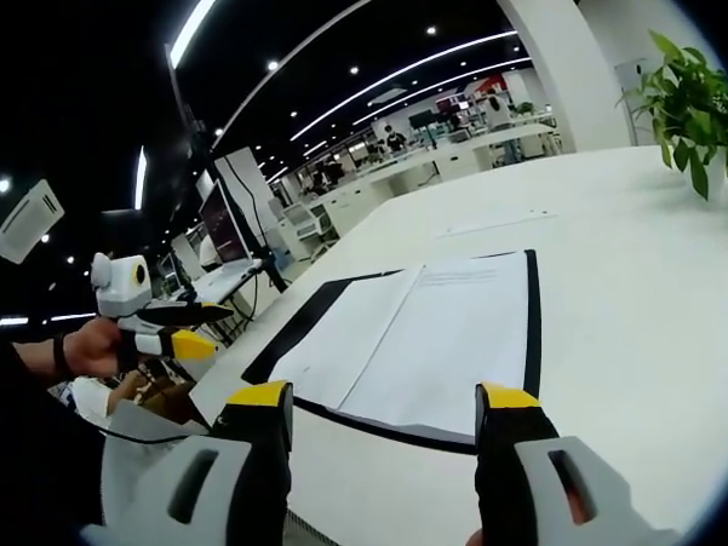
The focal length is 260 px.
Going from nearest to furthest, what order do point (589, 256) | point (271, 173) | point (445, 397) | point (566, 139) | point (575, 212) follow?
point (445, 397), point (589, 256), point (575, 212), point (566, 139), point (271, 173)

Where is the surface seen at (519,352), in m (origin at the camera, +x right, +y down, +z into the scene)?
(0.152, 0.079, 0.210)

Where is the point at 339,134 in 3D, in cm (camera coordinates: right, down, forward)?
(-61.2, -327.7, 544.7)

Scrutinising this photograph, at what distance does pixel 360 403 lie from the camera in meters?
0.254

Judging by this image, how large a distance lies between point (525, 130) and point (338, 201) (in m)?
2.257

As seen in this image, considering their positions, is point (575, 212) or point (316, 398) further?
point (575, 212)

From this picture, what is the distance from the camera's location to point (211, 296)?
0.628 m

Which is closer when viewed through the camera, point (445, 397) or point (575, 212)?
point (445, 397)

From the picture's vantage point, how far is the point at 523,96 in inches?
174.53

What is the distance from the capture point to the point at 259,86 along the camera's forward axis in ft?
8.326

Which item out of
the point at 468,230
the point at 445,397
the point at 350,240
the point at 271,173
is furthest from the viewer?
the point at 271,173

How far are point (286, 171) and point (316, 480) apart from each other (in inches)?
234.58

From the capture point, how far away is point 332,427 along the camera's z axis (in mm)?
252

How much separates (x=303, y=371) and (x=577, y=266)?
43.0 cm

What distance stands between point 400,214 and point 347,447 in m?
0.797

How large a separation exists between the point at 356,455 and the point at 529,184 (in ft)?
2.522

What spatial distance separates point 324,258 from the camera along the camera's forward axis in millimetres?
869

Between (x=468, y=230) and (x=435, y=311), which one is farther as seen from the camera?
(x=468, y=230)

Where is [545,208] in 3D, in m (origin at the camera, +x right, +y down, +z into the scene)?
(0.392, -0.143, 0.442)

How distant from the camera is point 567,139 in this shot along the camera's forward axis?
1.778m

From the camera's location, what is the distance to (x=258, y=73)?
249.9cm

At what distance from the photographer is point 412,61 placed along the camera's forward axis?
3632 mm

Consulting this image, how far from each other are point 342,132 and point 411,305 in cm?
611.9
